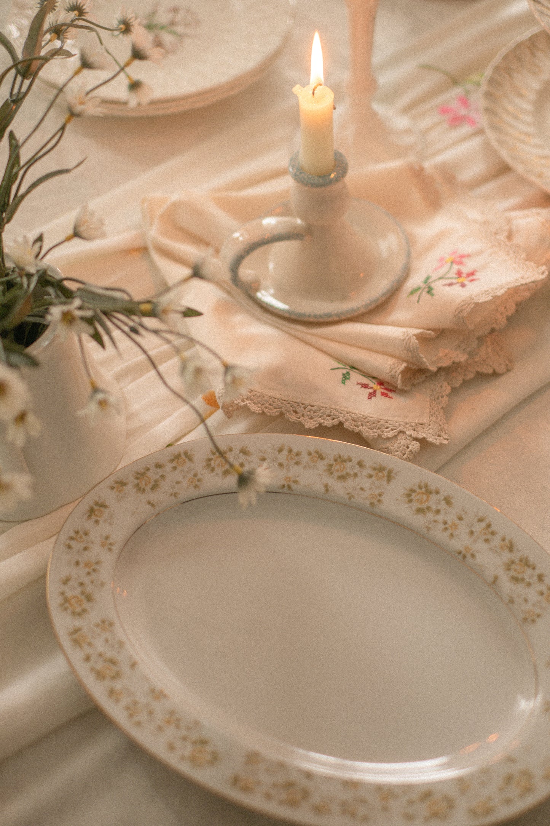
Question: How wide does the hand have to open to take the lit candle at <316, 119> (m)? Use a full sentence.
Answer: The physical width of the lit candle at <316, 119> comes out to 0.019 m.

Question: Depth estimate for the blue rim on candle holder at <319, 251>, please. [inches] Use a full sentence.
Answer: The range from the camera to the blue rim on candle holder at <319, 251> is 25.0 in.

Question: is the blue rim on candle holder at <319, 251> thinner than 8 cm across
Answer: no

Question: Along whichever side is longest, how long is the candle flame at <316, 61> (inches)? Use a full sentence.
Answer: The length of the candle flame at <316, 61> is about 1.2 in.

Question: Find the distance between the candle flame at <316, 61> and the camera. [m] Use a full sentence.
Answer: The z-distance from the camera to the candle flame at <316, 61> is 0.599 m.

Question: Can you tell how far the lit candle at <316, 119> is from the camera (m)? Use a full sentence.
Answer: Measured from the camera, the lit candle at <316, 119> is 0.591 m away.

